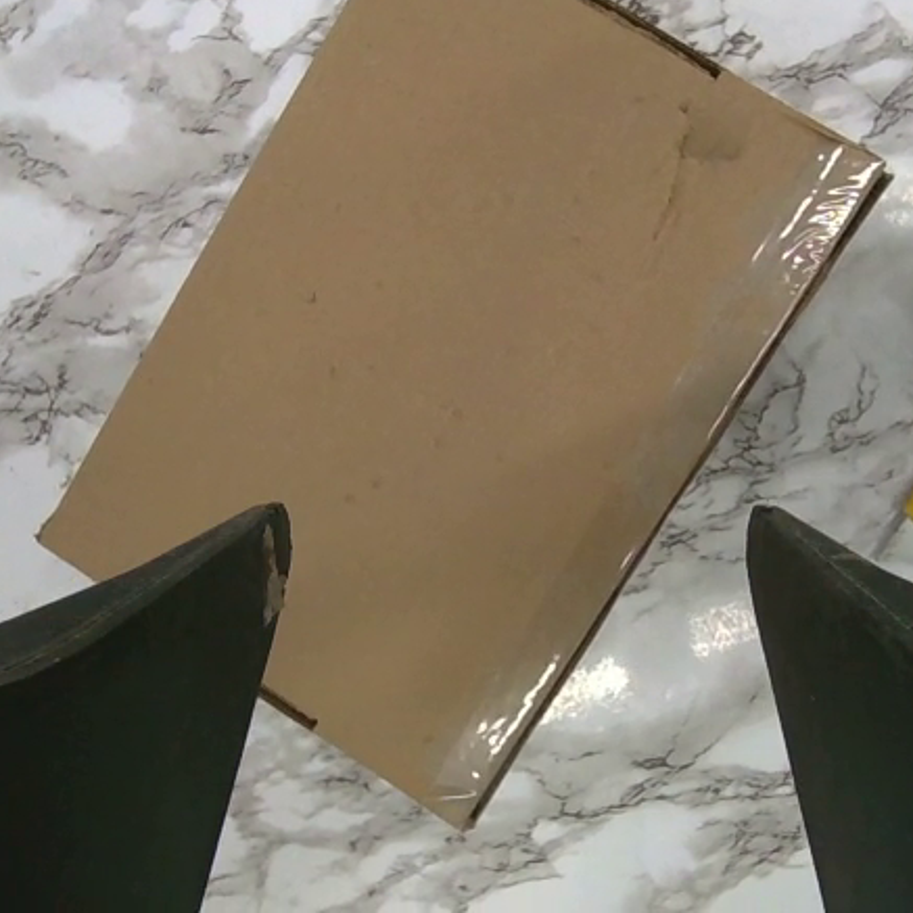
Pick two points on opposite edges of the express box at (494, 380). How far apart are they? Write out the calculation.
Real size ~ 18.2 cm
Edges: (228, 208), (678, 500)
Apparent size = sqrt((678 - 228)**2 + (500 - 208)**2) = 536 px
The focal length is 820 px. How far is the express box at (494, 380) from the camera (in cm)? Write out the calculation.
Depth = focal length * real size / apparent size = 820 * 18.2 / 536 = 27.8 cm
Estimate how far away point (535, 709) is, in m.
0.272
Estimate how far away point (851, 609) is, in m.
0.100
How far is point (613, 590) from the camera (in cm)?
26.9
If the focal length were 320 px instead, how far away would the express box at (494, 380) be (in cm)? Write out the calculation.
Depth = focal length * real size / apparent size = 320 * 18.2 / 536 = 10.9 cm
